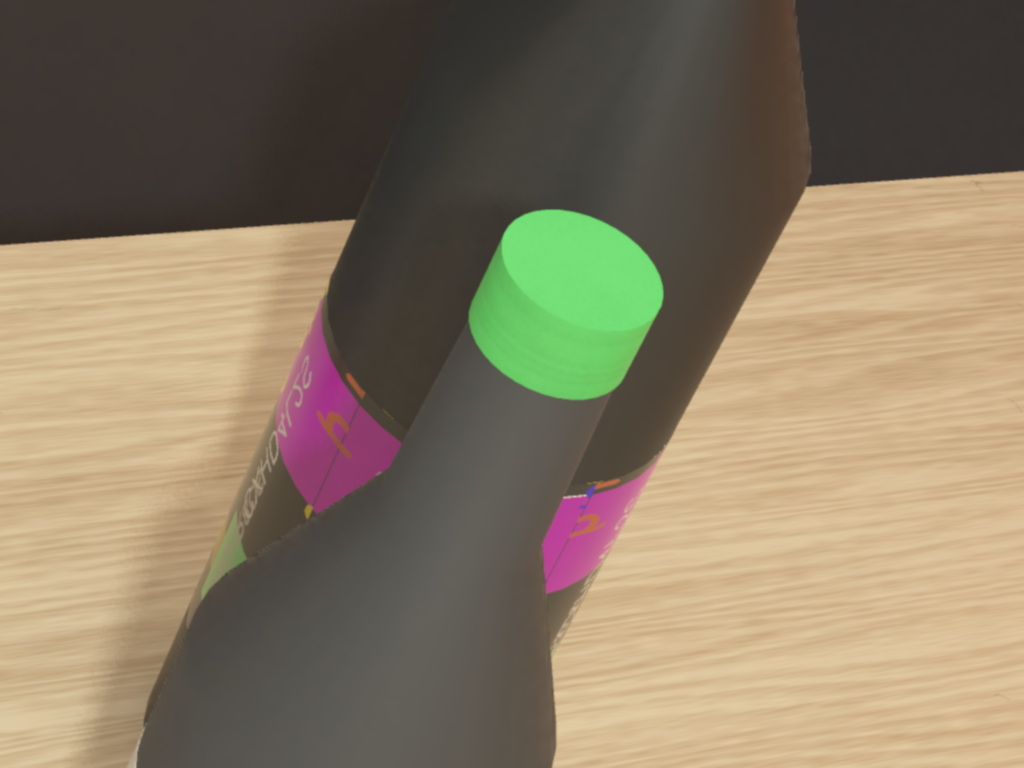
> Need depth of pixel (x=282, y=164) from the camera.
61.5 in
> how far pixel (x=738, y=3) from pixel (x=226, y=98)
31.6 in
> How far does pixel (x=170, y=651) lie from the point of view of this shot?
35.3 in
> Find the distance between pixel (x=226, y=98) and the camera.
59.5 in
